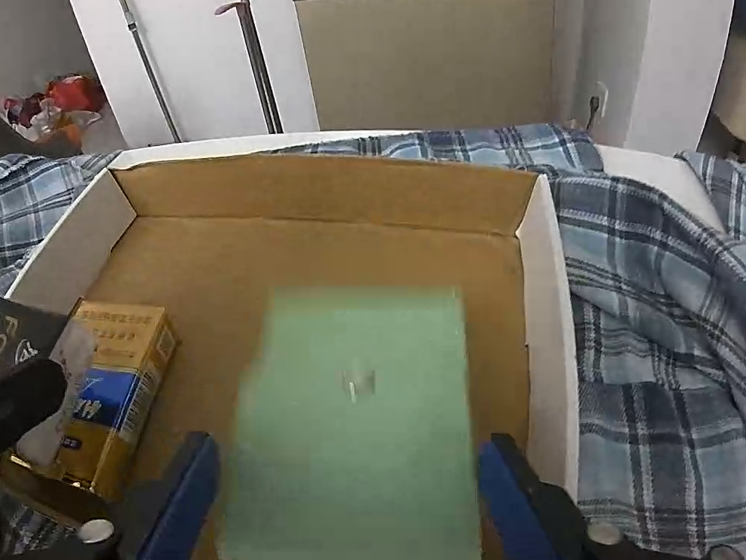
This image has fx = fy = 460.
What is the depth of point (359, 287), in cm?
21.4
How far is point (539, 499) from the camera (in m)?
0.085
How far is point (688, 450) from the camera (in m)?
0.144
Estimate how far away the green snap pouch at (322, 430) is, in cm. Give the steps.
Real size ≈ 7.1 cm
Edges: (230, 430), (473, 430)
Apparent size = 473 - 230 = 243 px
Distance = focal length · real size / apparent size = 460 · 7.1 / 243 = 13.4 cm
